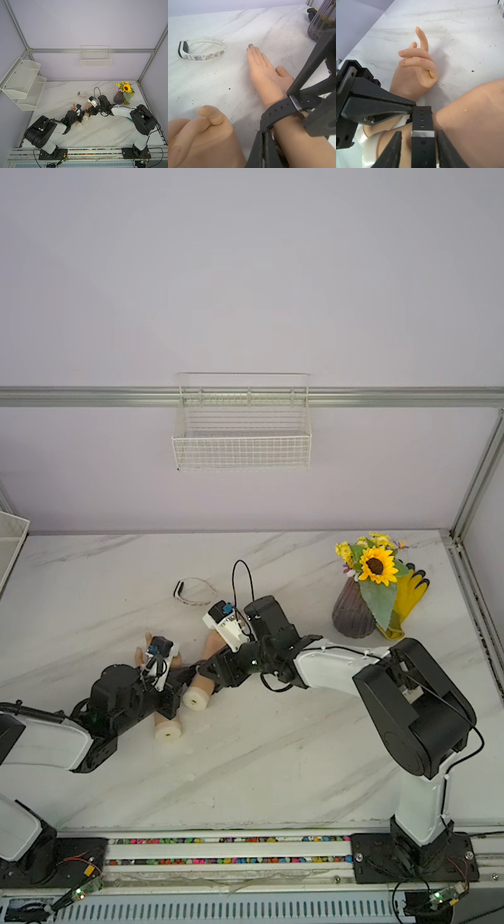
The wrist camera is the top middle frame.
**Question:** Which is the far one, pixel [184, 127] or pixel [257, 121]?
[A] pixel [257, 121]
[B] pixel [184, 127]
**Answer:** [A]

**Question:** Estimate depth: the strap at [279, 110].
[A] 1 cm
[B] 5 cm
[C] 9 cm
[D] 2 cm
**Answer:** [C]

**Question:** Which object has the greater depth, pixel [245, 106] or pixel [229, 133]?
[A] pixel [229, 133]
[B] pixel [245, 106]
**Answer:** [B]

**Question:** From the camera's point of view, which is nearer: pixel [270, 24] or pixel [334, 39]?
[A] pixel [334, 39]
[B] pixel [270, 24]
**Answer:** [A]

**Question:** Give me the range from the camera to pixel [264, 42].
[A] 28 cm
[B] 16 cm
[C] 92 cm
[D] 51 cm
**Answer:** [A]

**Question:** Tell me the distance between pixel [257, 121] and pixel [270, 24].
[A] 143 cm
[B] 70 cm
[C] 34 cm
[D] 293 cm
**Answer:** [C]

